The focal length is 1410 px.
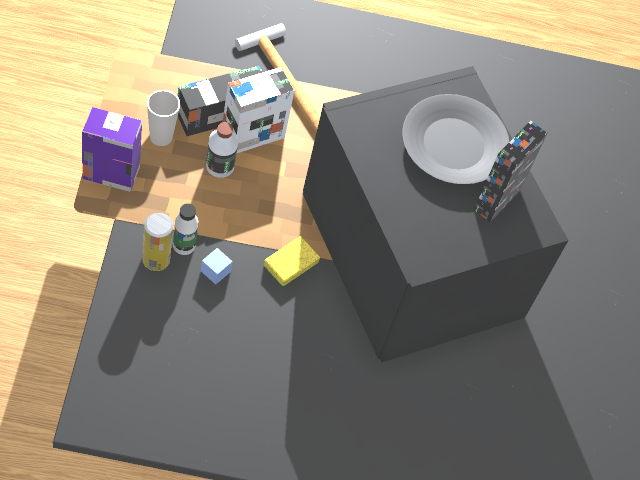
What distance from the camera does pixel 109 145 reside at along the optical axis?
2.657 m

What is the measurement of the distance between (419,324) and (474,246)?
0.196 meters

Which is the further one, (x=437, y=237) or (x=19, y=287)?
(x=19, y=287)

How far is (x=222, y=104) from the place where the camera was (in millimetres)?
2817

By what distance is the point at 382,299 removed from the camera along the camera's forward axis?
2553 millimetres

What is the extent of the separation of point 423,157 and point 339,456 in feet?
1.842

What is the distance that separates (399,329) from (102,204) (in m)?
0.646

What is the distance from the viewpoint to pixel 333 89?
117.19 inches

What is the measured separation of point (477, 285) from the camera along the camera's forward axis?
8.262 feet

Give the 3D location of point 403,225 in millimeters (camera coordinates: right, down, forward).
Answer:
(146, -25, 2472)

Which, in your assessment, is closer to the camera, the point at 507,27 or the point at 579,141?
the point at 579,141

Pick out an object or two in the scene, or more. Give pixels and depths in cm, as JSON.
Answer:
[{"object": "box", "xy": [259, 108], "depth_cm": 275.3}, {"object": "plate", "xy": [454, 138], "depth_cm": 258.0}]

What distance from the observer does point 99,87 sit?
3782mm

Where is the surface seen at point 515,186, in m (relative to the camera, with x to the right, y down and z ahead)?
(0.343, -0.094, 2.475)

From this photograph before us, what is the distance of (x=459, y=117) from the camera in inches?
102.53

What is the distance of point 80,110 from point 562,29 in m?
1.422

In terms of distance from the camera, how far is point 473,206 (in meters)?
2.513

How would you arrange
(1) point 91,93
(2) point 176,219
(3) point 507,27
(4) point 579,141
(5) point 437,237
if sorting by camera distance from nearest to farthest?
(5) point 437,237, (2) point 176,219, (4) point 579,141, (1) point 91,93, (3) point 507,27
